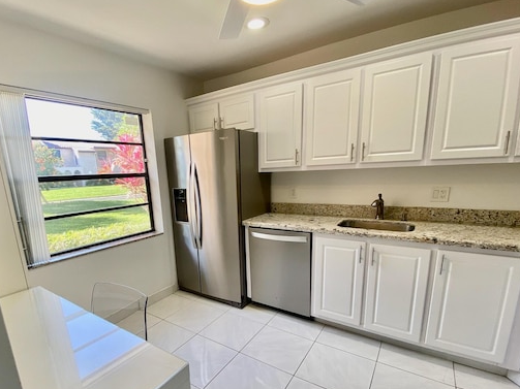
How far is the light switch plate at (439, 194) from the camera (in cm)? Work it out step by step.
Opposite edges: (431, 194), (450, 194)
True span ~ 15.3 cm
Span in pixels = 450 - 431 = 19 px
Focal length ~ 280 px
Distance from the camera = focal length * true span / span in pixels = 280 * 15.3 / 19 = 225.5 cm
